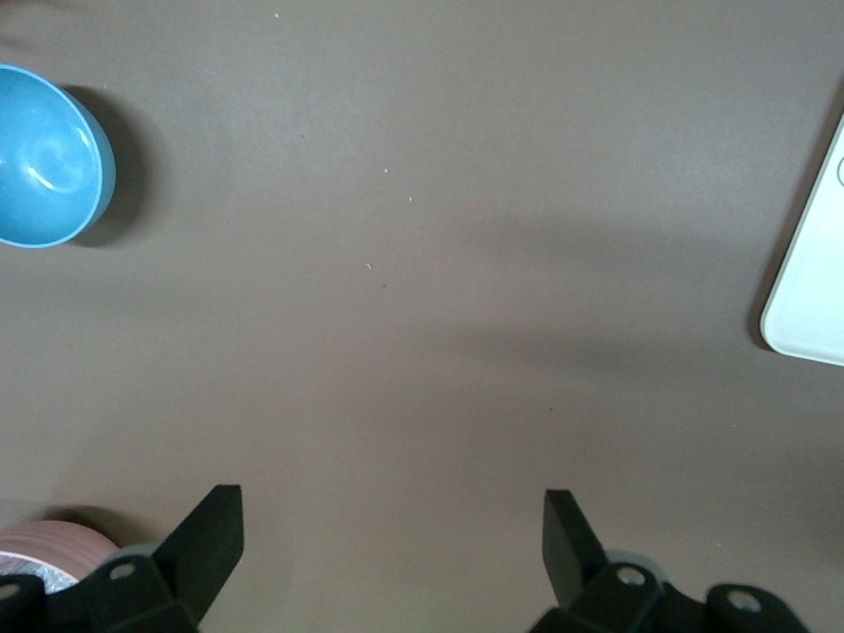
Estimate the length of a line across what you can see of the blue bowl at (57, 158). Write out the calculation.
Physical size ≈ 12.1 cm
Opposite edges: (57, 87), (57, 243)
Size in the image = 243 − 87 = 156 px
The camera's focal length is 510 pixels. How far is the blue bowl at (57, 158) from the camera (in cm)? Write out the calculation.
Depth = focal length × physical size / size in the image = 510 × 12.1 / 156 = 39.6 cm
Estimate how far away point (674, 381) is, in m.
0.502
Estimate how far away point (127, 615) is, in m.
0.089
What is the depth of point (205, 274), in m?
0.473
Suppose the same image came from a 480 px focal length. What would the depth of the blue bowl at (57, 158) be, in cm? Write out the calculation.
Depth = focal length × physical size / size in the image = 480 × 12.1 / 156 = 37.2 cm
